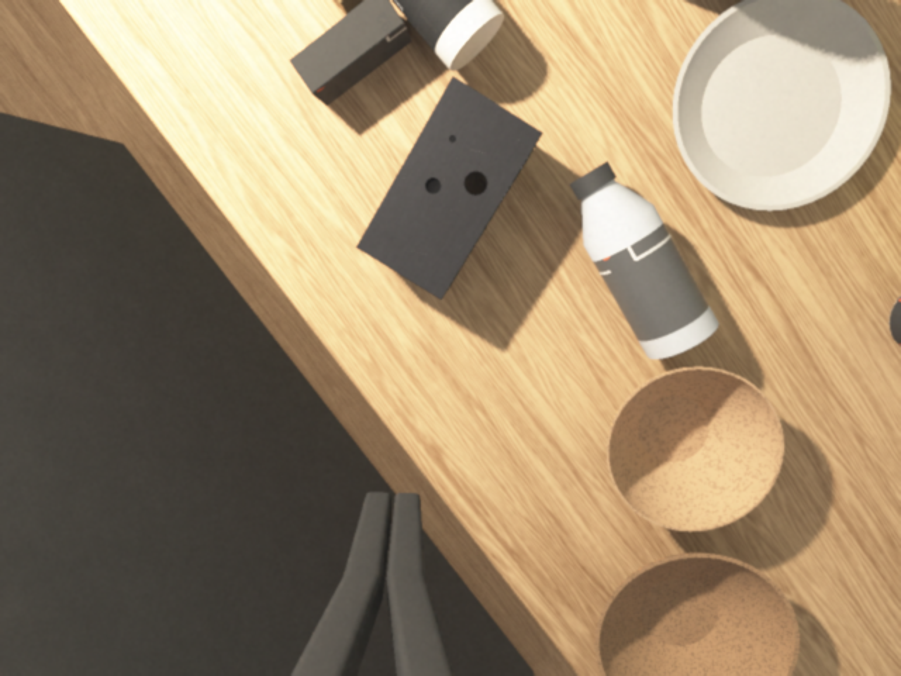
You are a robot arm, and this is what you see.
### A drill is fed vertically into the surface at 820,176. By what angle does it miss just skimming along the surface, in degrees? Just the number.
58

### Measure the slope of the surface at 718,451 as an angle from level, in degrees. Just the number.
46

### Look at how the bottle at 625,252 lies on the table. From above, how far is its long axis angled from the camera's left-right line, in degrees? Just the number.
59

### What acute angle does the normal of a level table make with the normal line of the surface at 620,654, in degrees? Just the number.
42

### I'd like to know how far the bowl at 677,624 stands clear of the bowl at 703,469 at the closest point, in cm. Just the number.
2

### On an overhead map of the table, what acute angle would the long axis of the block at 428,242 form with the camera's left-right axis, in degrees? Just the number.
59

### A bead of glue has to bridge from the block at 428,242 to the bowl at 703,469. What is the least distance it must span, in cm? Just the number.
15

